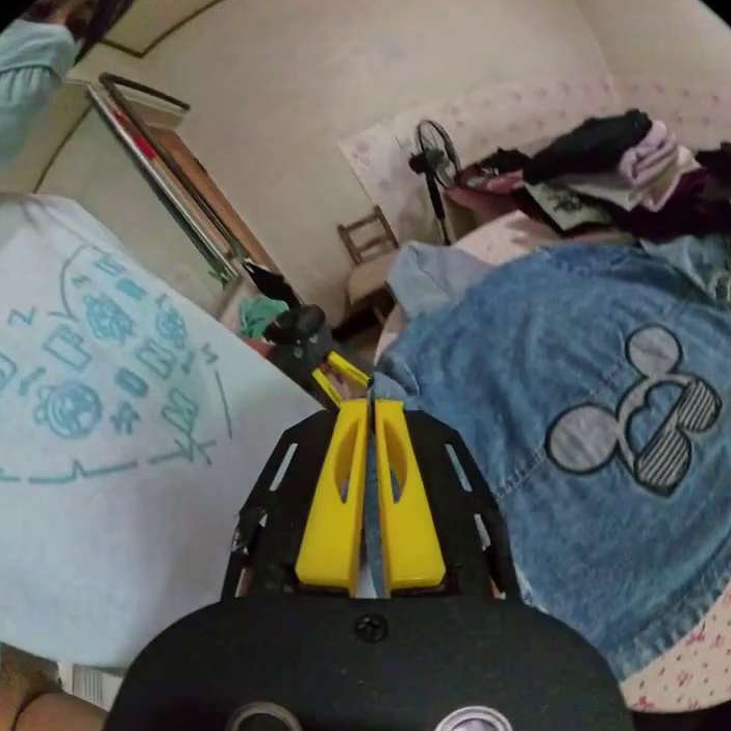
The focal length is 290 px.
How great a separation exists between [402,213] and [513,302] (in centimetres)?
173.3

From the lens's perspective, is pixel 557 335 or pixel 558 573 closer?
pixel 558 573

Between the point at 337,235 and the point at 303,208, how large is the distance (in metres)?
0.312

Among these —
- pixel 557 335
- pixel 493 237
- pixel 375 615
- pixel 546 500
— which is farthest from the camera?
pixel 493 237

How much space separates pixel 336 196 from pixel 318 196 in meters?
0.128

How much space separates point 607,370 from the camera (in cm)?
35.8

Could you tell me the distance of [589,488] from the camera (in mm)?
266

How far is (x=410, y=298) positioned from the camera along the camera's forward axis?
68.2cm

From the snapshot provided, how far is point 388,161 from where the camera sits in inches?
70.34

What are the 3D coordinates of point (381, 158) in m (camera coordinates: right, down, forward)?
(0.107, -1.444, 1.773)

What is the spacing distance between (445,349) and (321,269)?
1.778 m

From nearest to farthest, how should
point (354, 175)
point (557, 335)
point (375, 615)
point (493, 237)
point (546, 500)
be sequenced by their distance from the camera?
point (375, 615) → point (546, 500) → point (557, 335) → point (493, 237) → point (354, 175)

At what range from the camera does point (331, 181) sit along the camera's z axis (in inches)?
71.14

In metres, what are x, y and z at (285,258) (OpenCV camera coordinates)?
(-0.585, -0.800, 2.061)

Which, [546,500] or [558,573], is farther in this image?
[546,500]

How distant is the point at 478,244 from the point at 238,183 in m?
1.717

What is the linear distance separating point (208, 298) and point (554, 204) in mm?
1149

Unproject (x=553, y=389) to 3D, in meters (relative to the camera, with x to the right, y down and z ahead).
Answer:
(0.286, 0.030, 0.388)

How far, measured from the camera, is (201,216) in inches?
38.73

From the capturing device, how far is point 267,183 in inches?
68.85

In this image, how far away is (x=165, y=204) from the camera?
90.3cm

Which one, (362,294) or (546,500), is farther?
(362,294)

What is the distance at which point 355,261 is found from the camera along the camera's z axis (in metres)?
2.132
